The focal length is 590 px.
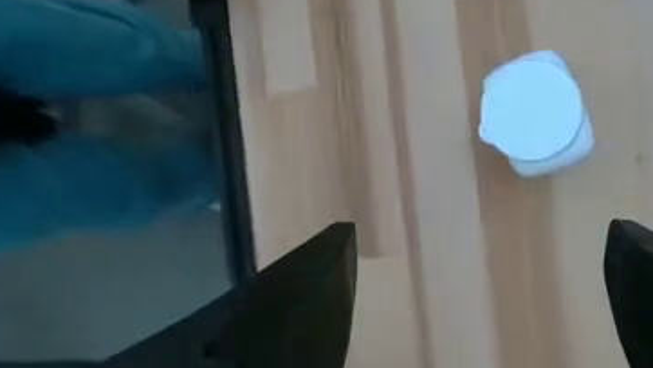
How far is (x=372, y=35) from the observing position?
339 mm

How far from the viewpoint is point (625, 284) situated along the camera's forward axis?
0.299ft

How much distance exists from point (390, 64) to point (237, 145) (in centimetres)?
11.4

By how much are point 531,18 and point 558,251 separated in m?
0.124

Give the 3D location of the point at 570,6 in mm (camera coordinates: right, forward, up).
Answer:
(126, 284, 92)

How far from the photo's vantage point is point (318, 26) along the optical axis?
35.5cm

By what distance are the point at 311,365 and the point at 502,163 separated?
24.9 cm

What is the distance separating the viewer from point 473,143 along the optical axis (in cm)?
31.4

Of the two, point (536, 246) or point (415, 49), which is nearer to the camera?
point (536, 246)

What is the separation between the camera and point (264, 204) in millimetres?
382

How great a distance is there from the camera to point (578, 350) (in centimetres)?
29.4

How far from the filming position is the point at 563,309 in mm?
296

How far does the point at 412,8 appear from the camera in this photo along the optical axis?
32.6 centimetres

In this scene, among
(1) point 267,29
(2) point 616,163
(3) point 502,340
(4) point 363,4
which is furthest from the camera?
(1) point 267,29

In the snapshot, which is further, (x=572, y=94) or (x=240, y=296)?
(x=572, y=94)

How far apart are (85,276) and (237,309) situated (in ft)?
4.973

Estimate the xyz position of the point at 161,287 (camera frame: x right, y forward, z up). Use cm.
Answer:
(-34.8, 136.7, -22.3)

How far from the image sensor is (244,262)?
1.275 ft

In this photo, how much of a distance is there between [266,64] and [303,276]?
12.07 inches

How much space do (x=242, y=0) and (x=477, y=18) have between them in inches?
6.05

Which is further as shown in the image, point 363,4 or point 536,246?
point 363,4

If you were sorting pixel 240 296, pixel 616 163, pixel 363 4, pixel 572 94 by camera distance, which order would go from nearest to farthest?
pixel 240 296 → pixel 572 94 → pixel 616 163 → pixel 363 4

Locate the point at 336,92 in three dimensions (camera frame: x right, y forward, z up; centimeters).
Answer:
(0.7, 35.2, 5.4)
